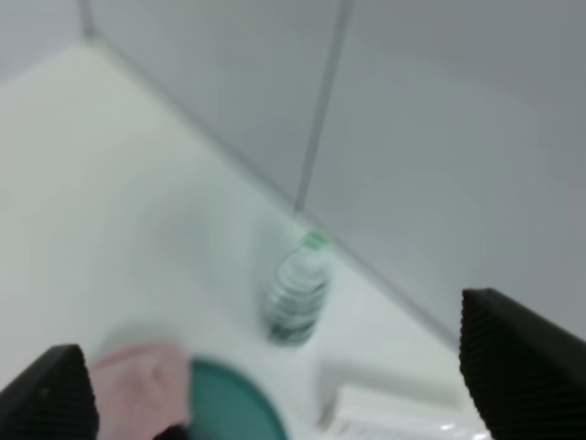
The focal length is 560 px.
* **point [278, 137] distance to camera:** 0.623 meters
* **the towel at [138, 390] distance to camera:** 0.538 meters
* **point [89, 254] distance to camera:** 0.627 meters
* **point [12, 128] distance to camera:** 0.702 meters
